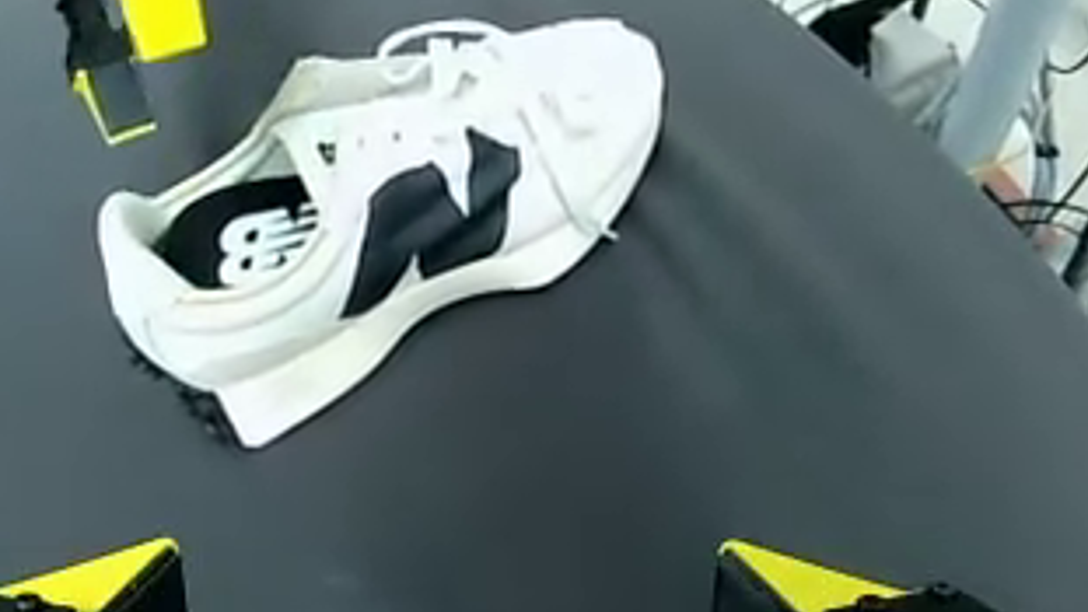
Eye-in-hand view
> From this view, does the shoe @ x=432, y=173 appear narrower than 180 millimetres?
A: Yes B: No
A
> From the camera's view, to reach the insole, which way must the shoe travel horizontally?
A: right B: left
B
